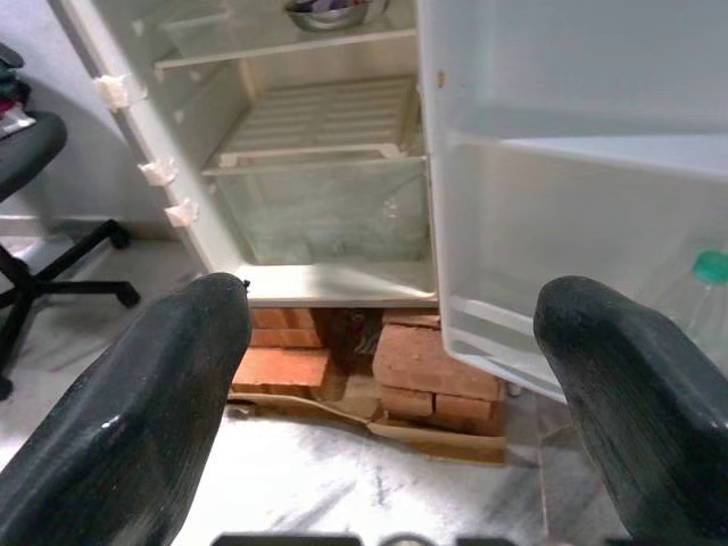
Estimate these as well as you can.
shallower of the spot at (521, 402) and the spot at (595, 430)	The spot at (595, 430).
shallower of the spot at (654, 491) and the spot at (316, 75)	The spot at (654, 491).
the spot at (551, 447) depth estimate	85 centimetres.
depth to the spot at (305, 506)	85 centimetres.
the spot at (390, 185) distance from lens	77 centimetres.
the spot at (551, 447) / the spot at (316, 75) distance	84 centimetres.
